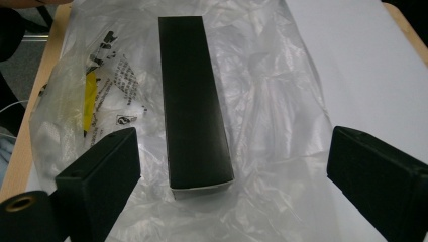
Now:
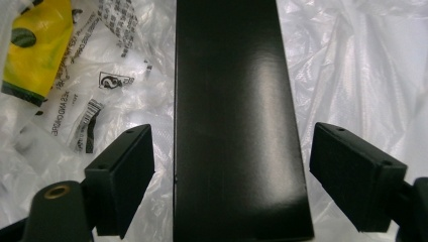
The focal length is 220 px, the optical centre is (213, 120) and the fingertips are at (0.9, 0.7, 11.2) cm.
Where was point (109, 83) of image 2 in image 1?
[122, 121]
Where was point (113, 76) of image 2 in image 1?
[124, 116]
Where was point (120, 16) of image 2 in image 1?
[128, 82]
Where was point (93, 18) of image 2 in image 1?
[108, 83]
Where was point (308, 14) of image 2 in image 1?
[240, 70]
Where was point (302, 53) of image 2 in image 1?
[238, 93]
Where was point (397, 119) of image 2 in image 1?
[292, 126]
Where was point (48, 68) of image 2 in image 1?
[86, 115]
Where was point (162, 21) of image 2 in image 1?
[151, 82]
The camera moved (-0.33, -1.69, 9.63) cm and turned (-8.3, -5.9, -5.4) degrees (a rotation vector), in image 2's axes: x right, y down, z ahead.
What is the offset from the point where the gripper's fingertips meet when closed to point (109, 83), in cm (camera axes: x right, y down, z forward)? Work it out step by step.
In image 1: (122, 121)
Lens distortion: small
Without the rotation = (122, 121) rotated by (8.3, 5.9, 5.4) degrees = (148, 82)
Disparity in x = 148 − 109 = 39 px
Pixels from centre = 148 − 213 = -65 px
Depth = (focal length × move right − pixels from centre × move ahead) / disparity = (220 × (-0.33) − (-65) × 9.63) / 39 = (-72.6 − (-625.95)) / 39 = 553.35 / 39 = 14.2 cm
Right of the camera = (x − centre x) × depth / focal length = (109 − 213) × 14.2 / 220 = -6.7 cm
Down from the camera = (y − centre y) × depth / focal length = (83 − 120) × 14.2 / 220 = -2.4 cm
Offset = (right, down, depth) − fingertips = (-6.7, -2.4, 14.2) − (0.9, 0.7, 11.2) = (-7.6, -3.1, 3.0) cm
Would the fingertips close on that exact spot? no
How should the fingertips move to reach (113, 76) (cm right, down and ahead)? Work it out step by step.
In image 1: (124, 116)
Lens distortion: small
Without the rotation = (124, 116) rotated by (8.3, 5.9, 5.4) degrees = (150, 77)
Disparity in x = 150 − 113 = 37 px
Pixels from centre = 150 − 213 = -63 px
Depth = (focal length × move right − pixels from centre × move ahead) / disparity = (220 × (-0.33) − (-63) × 9.63) / 37 = (-72.6 − (-606.69)) / 37 = 534.09 / 37 = 14.4 cm
Right of the camera = (x − centre x) × depth / focal length = (113 − 213) × 14.4 / 220 = -6.5 cm
Down from the camera = (y − centre y) × depth / focal length = (76 − 120) × 14.4 / 220 = -2.9 cm
Offset = (right, down, depth) − fingertips = (-6.5, -2.9, 14.4) − (0.9, 0.7, 11.2) = (-7.4, -3.6, 3.2) cm
Would the fingertips close on that exact spot? no
